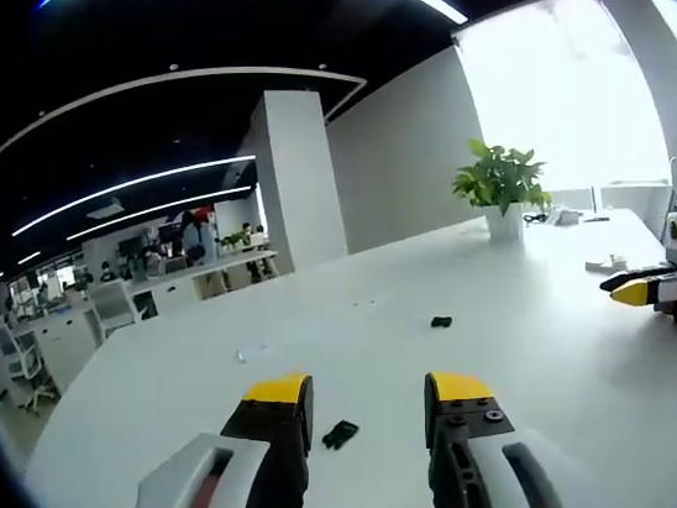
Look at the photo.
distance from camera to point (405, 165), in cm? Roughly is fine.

roughly 283cm

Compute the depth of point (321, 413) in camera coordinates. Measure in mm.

roughly 220mm

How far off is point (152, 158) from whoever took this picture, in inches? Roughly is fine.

roughly 130in

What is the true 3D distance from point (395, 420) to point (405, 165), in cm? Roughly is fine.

roughly 297cm

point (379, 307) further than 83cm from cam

no

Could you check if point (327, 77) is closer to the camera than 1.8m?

no

